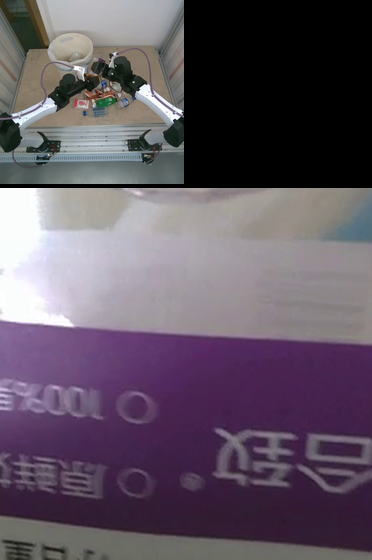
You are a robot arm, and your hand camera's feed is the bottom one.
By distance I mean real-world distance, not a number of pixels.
**What's the spatial distance between the spot at (358, 382) and the spot at (261, 432)? Tell me briefly.**
Somewhere around 0.4 in.

**Give me the direct distance from the spot at (119, 363) to the spot at (25, 320). Answer in a sentence.**
The distance is about 0.4 in.

**distance camera the spot at (87, 443)
Answer in a sentence.**
The depth is 2.2 in.

**Compute the depth of the spot at (118, 295) in camera coordinates. Answer in a sentence.**
The spot at (118, 295) sits about 2.2 in away.

